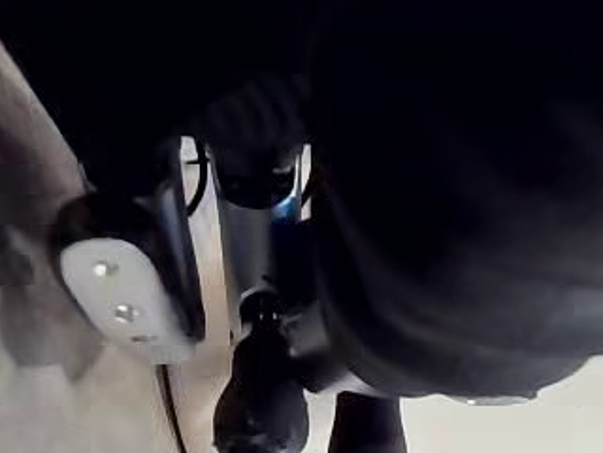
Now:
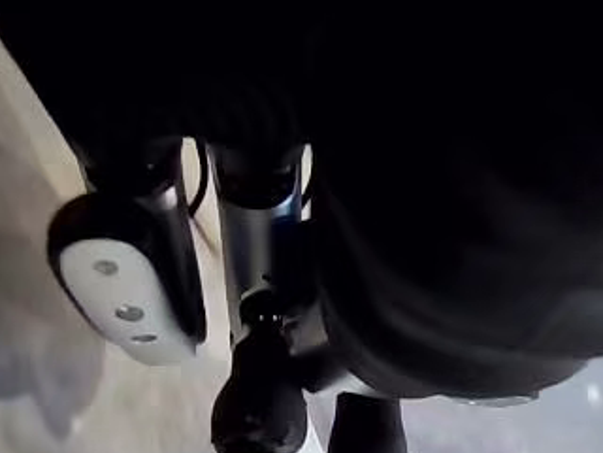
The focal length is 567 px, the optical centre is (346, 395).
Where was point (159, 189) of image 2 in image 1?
on the gripper
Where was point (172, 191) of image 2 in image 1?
on the gripper
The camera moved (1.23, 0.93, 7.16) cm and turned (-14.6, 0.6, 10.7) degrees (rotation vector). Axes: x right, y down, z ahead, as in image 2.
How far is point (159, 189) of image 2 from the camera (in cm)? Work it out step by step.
In image 1: it moves with the camera, so can't triangulate
Estimated depth ~ 9.5 cm
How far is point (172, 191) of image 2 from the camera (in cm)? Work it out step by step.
In image 1: it moves with the camera, so can't triangulate
Estimated depth ~ 9.8 cm
